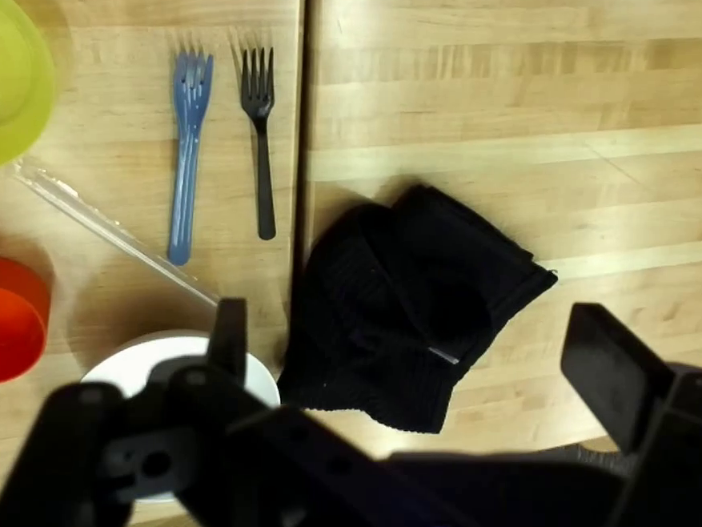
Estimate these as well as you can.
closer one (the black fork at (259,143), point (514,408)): black fork at (259,143)
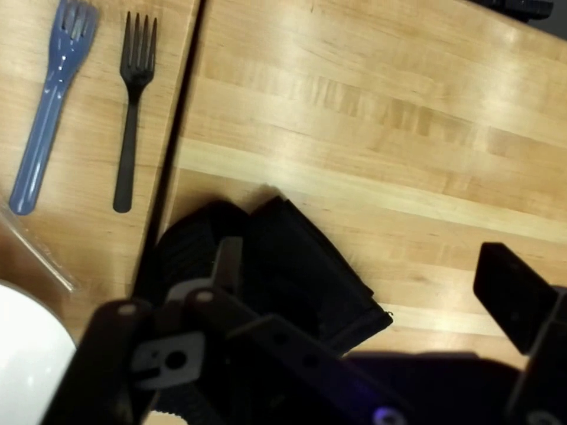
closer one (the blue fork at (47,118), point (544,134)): blue fork at (47,118)
